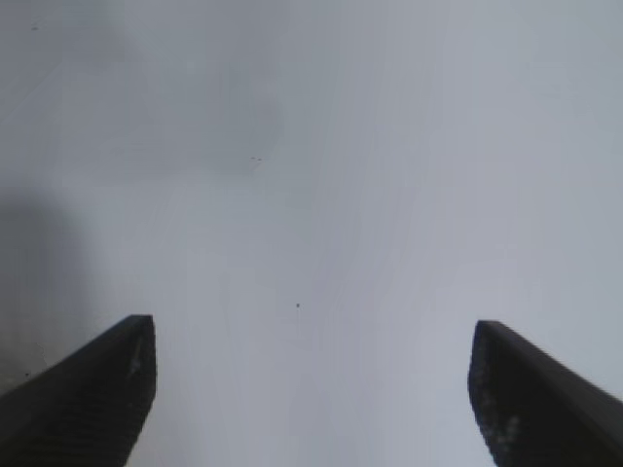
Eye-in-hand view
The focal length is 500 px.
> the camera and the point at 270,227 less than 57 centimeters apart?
Yes.
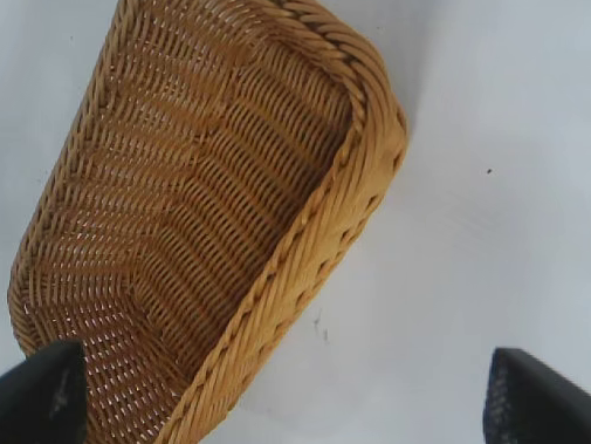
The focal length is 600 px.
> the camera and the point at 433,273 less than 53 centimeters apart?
Yes.
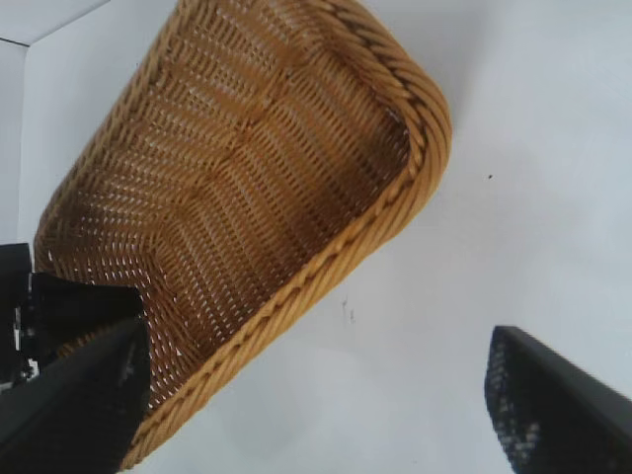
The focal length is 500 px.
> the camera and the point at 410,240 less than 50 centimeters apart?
Yes.
